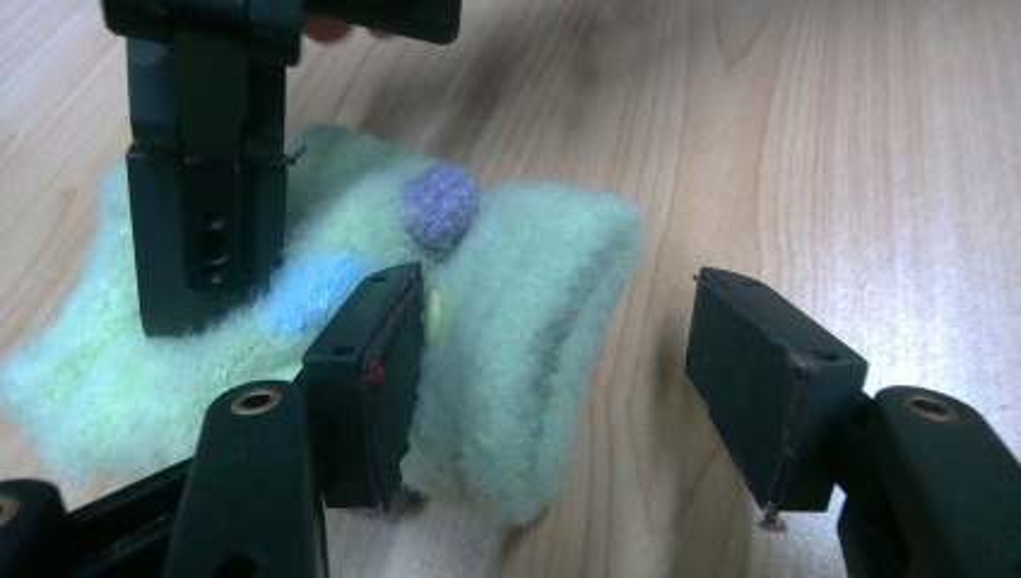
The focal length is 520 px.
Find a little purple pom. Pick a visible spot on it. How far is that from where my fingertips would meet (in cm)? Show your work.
Where the fingertips would meet: at (554, 324), depth ≈ 11.4 cm
Little purple pom: at (439, 203), depth ≈ 9.8 cm
Forward = object depth - fingertip depth = 9.8 - 11.4 = -1.6 cm
Right of the fingertips ≈ -2.3 cm
Down from the fingertips ≈ -2.4 cm
Straight-line distance = √(forward² + right² + down²) = √((-1.6)² + (-2.3)² + (-2.4)²) = 3.7 cm
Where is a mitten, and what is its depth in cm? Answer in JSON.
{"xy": [506, 316], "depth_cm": 8.7}
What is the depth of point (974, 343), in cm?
10.1
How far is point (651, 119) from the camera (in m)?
0.149
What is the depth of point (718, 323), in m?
0.086
